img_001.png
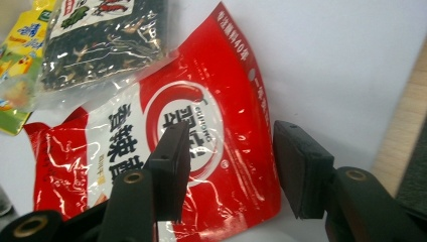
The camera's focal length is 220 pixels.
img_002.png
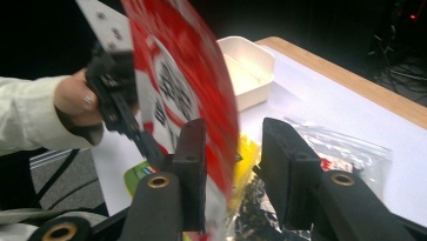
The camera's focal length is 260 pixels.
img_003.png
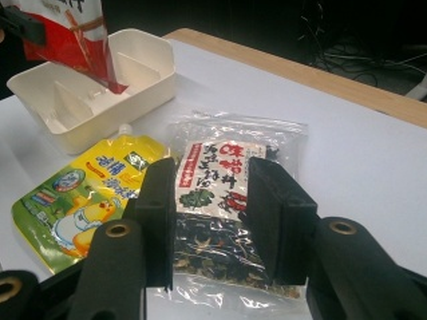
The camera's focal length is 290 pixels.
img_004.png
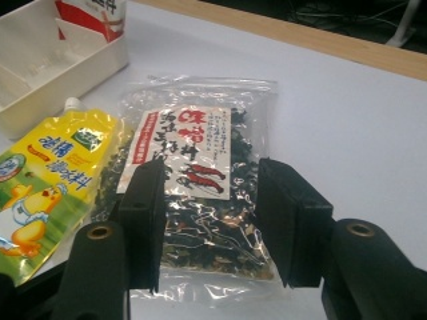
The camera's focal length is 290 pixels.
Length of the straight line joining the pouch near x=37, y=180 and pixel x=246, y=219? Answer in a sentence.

The direct distance between the pouch near x=37, y=180 and pixel x=246, y=219 works out to 8.3 in.

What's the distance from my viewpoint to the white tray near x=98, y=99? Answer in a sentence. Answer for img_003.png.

In camera coordinates, the white tray near x=98, y=99 has a depth of 20.0 in.

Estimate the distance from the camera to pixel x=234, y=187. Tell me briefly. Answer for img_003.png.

Pixel x=234, y=187 lies at roughly 12.7 in from the camera.

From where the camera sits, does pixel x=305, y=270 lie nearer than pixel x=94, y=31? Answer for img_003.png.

yes

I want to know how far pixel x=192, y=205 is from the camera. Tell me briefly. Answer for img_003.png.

In camera coordinates, pixel x=192, y=205 has a depth of 11.9 in.

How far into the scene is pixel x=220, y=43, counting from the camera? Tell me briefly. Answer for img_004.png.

The camera's distance to pixel x=220, y=43 comes out to 18.0 in.

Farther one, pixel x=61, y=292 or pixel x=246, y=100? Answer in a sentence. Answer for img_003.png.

Between pixel x=61, y=292 and pixel x=246, y=100, the object deeper in the scene is pixel x=246, y=100.

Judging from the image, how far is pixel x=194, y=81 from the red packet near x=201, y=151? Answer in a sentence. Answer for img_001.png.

From pixel x=194, y=81 to the red packet near x=201, y=151 it is 2.2 in.

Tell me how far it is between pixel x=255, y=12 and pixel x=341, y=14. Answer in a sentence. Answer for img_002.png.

In the real scene, pixel x=255, y=12 and pixel x=341, y=14 are separated by 22.7 in, point to point.

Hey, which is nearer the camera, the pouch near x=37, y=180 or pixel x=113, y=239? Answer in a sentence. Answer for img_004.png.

In the comparison between the pouch near x=37, y=180 and pixel x=113, y=239, the closer to the camera is pixel x=113, y=239.

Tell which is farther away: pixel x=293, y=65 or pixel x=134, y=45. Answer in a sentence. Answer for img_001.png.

Checking pixel x=293, y=65 against pixel x=134, y=45, the farther from the camera turns out to be pixel x=134, y=45.

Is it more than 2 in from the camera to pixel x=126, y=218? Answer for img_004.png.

yes

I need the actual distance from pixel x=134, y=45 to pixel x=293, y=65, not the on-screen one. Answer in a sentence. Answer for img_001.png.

Measured point to point, pixel x=134, y=45 and pixel x=293, y=65 are 5.4 in apart.

